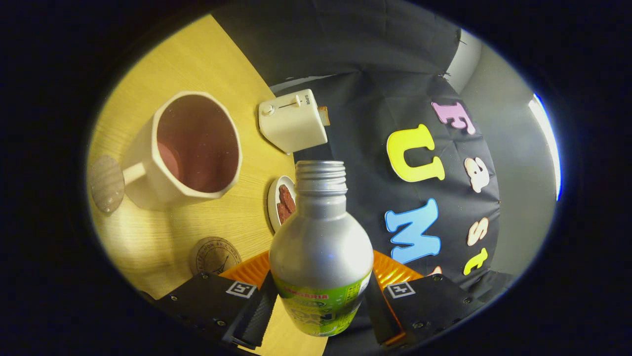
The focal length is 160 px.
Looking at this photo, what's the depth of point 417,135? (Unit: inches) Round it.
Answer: About 26 in.
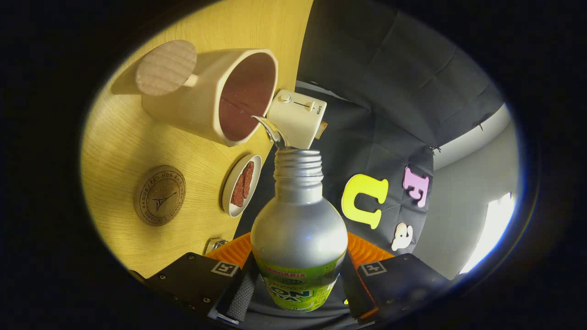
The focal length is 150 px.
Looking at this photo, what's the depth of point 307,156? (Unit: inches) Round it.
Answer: About 3 in.
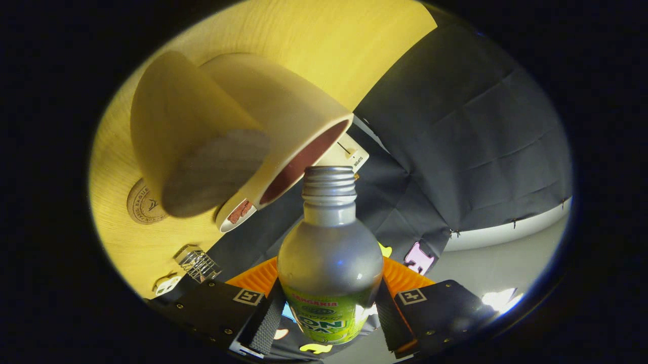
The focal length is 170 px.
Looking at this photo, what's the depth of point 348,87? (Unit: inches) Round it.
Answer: About 14 in.
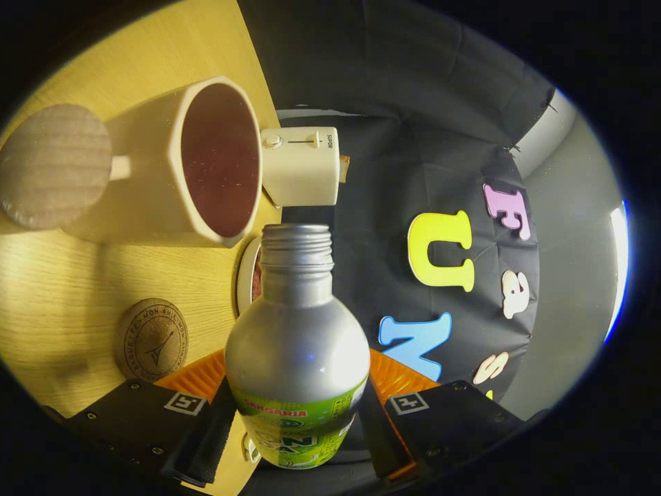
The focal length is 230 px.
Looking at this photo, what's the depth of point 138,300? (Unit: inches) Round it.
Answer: About 4 in.
